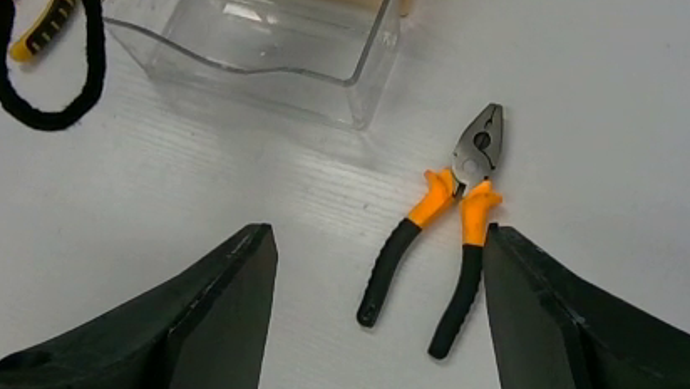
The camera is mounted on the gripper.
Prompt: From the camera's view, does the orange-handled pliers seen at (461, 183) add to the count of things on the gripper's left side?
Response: no

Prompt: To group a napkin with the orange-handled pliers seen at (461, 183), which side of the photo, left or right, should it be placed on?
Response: right

